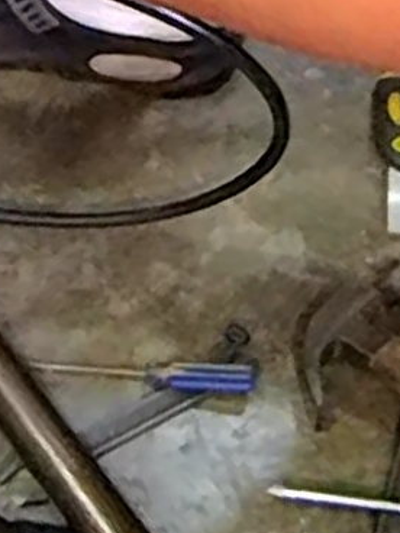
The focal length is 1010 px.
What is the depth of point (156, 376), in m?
0.536
